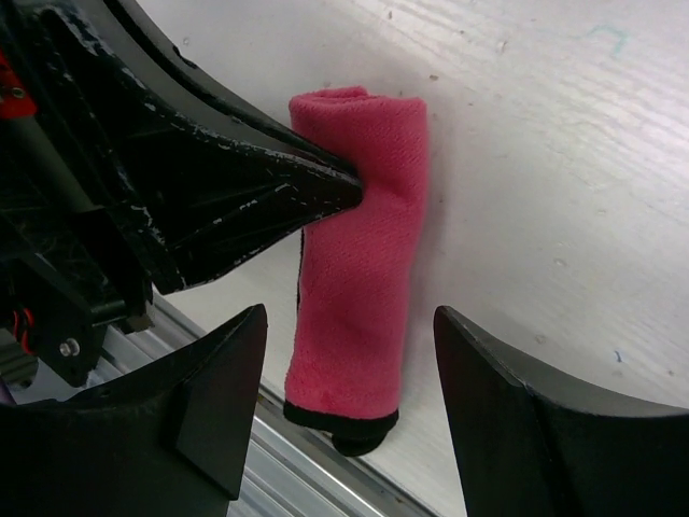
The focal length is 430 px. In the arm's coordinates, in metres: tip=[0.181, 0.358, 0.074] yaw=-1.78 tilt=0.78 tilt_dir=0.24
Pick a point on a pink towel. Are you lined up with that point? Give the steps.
Pink towel: pixel (342, 388)
Going straight down, the gripper lands at: (379, 295)
Offset right in the picture ≈ -0.014 m
Offset up in the picture ≈ -0.042 m
Picture right, in the arm's axes = (cos(yaw), sin(yaw)) = (cos(-1.78), sin(-1.78)) = (-0.208, -0.978)
Picture up, in the arm's axes = (-sin(yaw), cos(yaw)) = (0.978, -0.208)
Move = offset right · picture right + offset up · picture up = -0.014 · (-0.208, -0.978) + (-0.042) · (0.978, -0.208) = (-0.038, 0.022) m
Goal = tip + move = (0.181, 0.358) + (-0.038, 0.022) = (0.143, 0.380) m
Distance to move = √((-0.038)² + 0.022²) = 0.044 m
Lined up (within 0.02 m)? 0.044 ≥ 0.02, so no
